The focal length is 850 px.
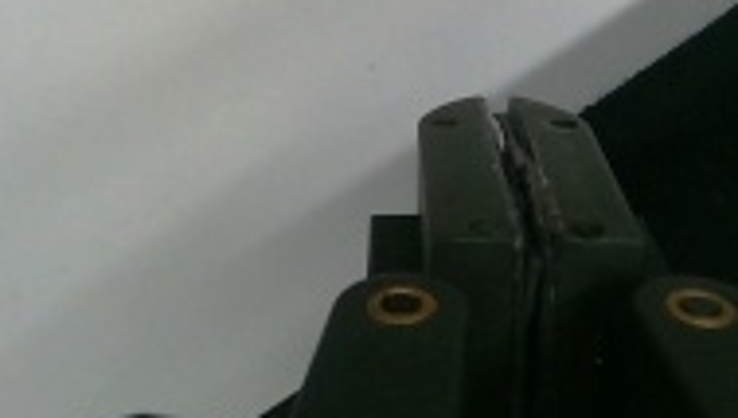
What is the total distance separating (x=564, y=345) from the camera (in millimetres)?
86

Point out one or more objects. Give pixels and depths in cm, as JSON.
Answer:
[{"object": "white sheet", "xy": [181, 41], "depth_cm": 18.7}]

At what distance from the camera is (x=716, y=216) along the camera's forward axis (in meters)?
0.162

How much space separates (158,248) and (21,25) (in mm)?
63

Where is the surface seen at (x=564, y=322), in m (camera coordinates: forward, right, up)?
(0.085, 0.020, -0.011)

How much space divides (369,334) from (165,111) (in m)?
0.122

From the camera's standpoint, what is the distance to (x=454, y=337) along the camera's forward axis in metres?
0.074

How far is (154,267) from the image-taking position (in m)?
0.176

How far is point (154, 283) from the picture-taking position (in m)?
0.175

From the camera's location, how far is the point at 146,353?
0.172 metres

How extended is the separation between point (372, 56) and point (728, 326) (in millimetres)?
119

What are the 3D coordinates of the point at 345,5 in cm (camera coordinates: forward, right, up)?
(18.3, -0.5, 4.5)

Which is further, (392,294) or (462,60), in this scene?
(462,60)

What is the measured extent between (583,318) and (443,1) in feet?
0.362

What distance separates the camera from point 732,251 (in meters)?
0.160

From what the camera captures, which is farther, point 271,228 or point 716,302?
point 271,228

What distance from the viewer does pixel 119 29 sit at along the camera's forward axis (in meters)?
0.189
